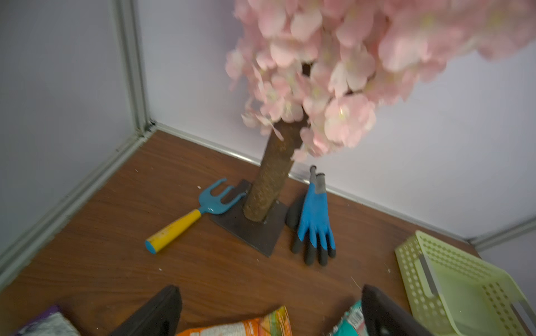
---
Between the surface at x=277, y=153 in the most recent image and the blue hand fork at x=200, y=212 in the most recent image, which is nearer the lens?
The surface at x=277, y=153 in the most recent image

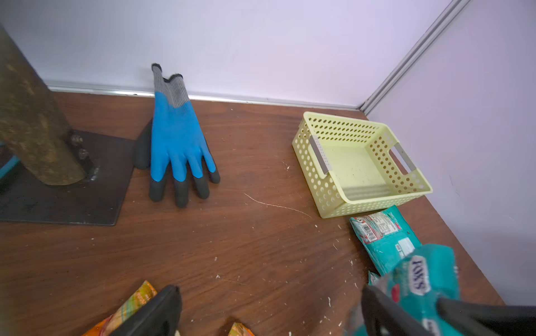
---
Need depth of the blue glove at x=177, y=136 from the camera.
327 millimetres

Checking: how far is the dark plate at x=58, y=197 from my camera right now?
243 millimetres

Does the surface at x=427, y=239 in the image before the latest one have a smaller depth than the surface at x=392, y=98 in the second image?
Yes

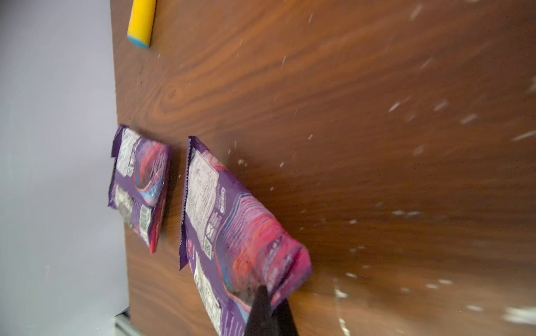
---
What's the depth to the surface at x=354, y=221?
119 millimetres

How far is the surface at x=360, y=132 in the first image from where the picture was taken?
183 millimetres

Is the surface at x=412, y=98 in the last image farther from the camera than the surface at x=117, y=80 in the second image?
No

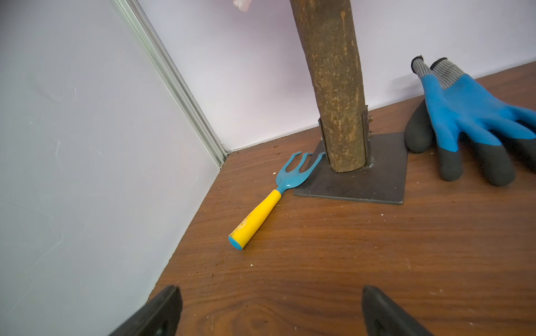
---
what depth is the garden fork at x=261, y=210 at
286 millimetres

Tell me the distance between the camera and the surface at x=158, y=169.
397 millimetres

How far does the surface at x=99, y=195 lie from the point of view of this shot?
302 millimetres

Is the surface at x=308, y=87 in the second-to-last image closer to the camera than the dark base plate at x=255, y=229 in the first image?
Yes

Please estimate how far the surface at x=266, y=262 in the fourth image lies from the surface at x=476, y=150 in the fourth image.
268 millimetres

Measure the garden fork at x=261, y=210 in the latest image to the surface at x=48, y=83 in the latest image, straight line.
348 millimetres

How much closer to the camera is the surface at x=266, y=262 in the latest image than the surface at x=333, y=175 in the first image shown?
345 millimetres

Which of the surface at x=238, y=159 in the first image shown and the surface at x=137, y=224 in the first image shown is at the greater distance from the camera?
The surface at x=238, y=159 in the first image shown

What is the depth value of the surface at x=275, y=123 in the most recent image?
499 millimetres

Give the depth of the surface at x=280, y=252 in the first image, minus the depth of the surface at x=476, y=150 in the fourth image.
196 millimetres

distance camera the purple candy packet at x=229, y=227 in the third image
113 millimetres

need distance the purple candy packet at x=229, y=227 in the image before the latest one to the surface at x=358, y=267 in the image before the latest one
84 millimetres

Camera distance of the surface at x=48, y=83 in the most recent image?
269 millimetres

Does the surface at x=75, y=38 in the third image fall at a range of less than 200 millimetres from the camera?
No

